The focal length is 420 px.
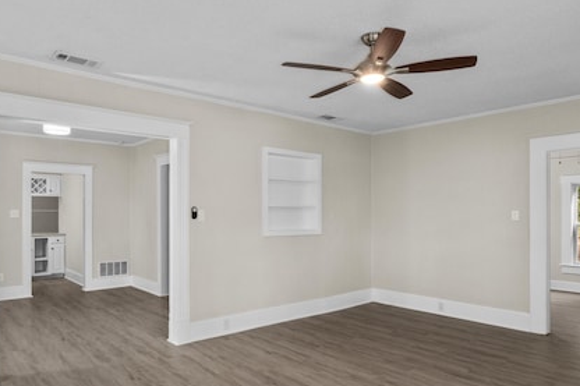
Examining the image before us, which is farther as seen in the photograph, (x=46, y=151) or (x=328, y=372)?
(x=46, y=151)

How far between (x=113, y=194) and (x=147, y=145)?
1.10m

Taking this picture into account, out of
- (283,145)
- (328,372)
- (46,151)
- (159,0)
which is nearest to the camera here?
(159,0)

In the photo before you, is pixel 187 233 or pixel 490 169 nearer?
pixel 187 233

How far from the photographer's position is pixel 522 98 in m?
4.95

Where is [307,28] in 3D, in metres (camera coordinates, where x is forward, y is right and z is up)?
(2.98, 0.11, 1.12)

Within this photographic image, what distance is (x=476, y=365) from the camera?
392cm

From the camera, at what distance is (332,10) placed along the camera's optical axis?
2.73 meters

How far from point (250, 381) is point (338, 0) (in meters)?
2.86

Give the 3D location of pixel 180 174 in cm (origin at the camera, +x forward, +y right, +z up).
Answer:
(439, -116, 19)

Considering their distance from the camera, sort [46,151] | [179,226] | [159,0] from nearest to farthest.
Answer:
1. [159,0]
2. [179,226]
3. [46,151]

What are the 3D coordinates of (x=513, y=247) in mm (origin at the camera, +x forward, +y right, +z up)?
(5289, 2657, -663)

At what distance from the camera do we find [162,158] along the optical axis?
21.9ft

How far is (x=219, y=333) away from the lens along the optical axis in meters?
4.58

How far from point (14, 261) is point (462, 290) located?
258 inches

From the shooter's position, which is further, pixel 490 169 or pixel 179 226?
pixel 490 169

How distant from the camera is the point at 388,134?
6.59 m

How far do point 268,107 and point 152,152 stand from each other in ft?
8.82

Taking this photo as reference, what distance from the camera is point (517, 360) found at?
161 inches

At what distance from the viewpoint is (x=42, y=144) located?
6.65 metres

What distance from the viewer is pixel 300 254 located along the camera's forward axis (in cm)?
558

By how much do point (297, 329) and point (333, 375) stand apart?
4.62 ft

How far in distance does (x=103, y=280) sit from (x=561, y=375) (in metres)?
6.48
